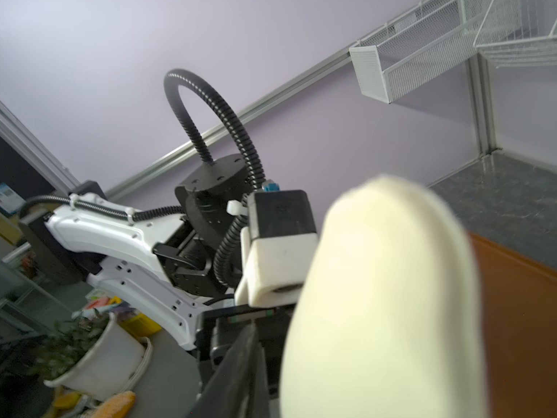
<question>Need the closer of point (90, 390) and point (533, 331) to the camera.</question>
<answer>point (533, 331)</answer>
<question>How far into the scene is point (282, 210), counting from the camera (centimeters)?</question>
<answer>approximately 11.8 centimeters</answer>
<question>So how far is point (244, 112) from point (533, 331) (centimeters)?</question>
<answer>approximately 63.3 centimeters</answer>
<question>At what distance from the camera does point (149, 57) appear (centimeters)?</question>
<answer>approximately 55.4 centimeters</answer>
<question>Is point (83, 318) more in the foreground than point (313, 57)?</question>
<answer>no</answer>
